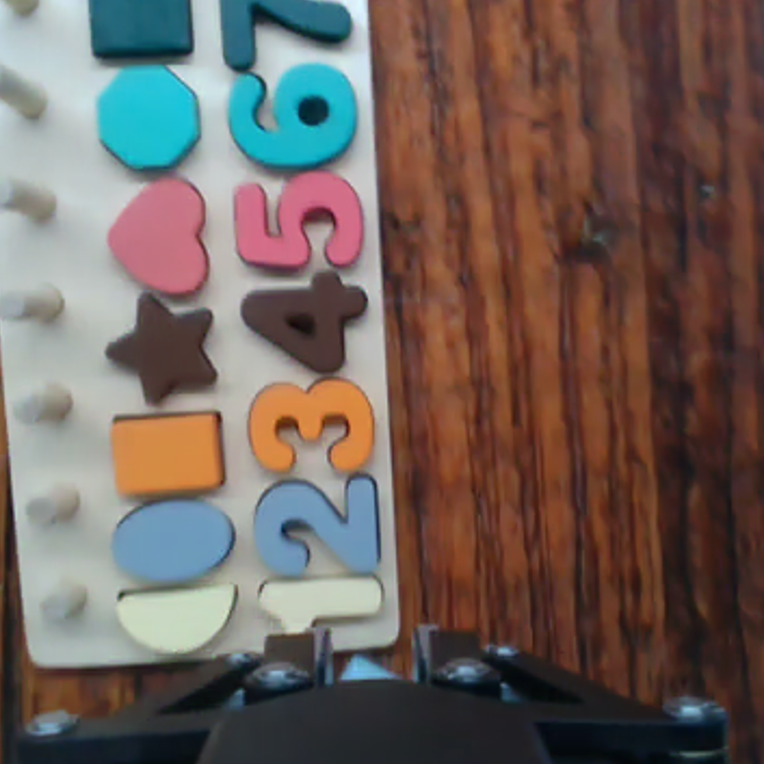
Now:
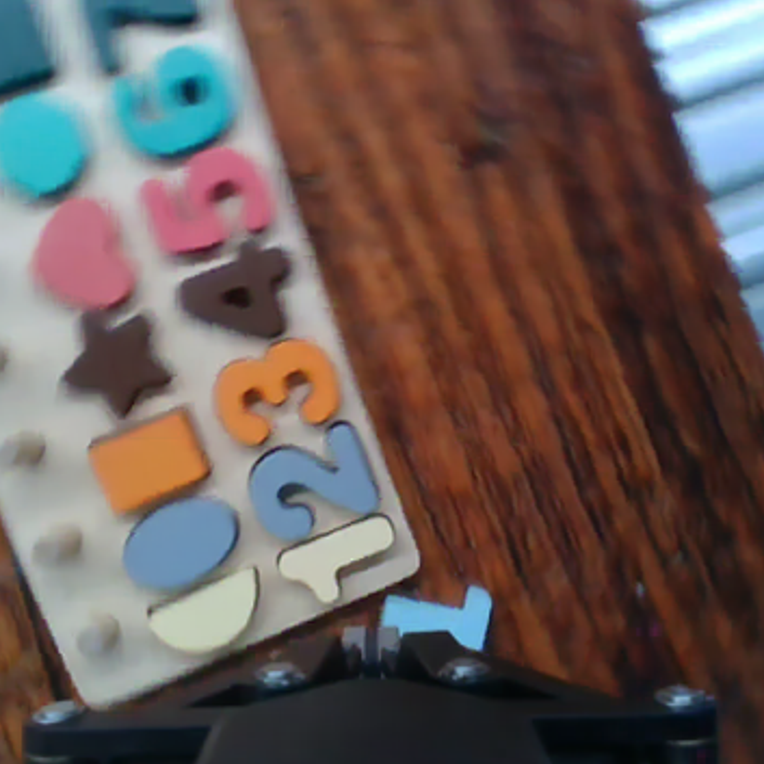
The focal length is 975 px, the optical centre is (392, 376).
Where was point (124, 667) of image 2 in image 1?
[80, 639]
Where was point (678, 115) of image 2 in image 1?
out of view
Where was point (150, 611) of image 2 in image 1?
[122, 594]
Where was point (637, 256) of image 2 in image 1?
[707, 403]
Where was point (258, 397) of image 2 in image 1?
[292, 426]
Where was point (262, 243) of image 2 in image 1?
[343, 278]
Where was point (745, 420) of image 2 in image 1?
[762, 598]
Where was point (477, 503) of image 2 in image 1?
[470, 593]
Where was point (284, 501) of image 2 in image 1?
[286, 533]
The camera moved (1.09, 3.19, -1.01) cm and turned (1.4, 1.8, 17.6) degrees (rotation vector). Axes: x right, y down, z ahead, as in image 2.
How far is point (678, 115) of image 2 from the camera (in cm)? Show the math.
Match in image 1: out of view, so can't triangulate
Estimated depth ≈ 39.2 cm
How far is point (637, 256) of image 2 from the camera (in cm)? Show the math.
Match in image 1: (707, 403)
Lens distortion: small
Corrected for the turn = (707, 403) rotated by (-1.4, -1.8, -17.6) degrees = (671, 335)
Disparity in y = 335 - 256 = 79 px
Pixels from centre = 335 - 376 = -41 px
Depth = (focal length × move down - pixels from centre × move ahead) / disparity = (975 × 3.19 - (-41) × (-1.01)) / 79 = (3110.25 - 41.41) / 79 = 3068.84 / 79 = 38.8 cm
